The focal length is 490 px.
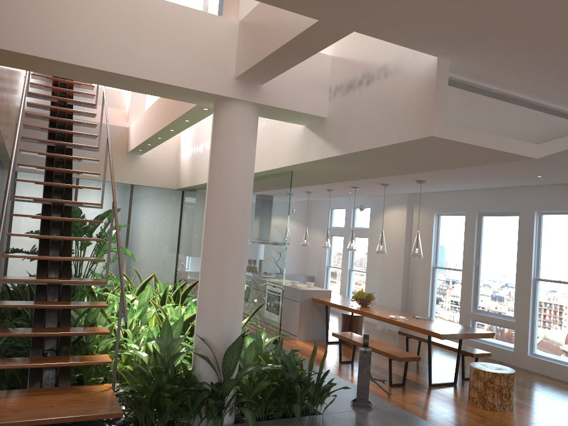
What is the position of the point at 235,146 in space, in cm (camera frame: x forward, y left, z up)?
(339, 33, 46)

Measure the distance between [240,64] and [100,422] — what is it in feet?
8.36

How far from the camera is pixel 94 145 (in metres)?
6.98

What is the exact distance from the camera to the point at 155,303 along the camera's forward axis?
5152 millimetres

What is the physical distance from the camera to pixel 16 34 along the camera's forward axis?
9.08 feet

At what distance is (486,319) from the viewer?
7.93 metres

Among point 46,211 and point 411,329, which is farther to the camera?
point 411,329

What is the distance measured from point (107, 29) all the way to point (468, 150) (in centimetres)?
232

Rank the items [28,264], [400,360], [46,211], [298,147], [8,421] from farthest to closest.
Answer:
[28,264], [400,360], [46,211], [298,147], [8,421]

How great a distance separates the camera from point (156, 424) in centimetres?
314

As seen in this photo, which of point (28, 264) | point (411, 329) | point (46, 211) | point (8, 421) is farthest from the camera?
point (28, 264)

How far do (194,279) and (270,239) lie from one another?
235 cm

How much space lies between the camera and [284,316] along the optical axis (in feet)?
27.9

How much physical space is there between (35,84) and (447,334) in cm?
582

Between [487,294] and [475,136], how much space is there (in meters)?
5.93

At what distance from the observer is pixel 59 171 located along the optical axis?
4993mm

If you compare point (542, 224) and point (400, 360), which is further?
point (542, 224)

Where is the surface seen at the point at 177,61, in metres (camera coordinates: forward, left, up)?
(3.18, 0.69, 0.98)

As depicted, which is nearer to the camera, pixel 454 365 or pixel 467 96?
pixel 467 96

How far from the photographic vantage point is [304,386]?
11.6 feet

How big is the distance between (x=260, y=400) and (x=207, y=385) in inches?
19.8

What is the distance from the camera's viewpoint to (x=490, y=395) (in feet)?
17.1

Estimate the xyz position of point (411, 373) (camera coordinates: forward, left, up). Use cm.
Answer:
(652, -169, -212)
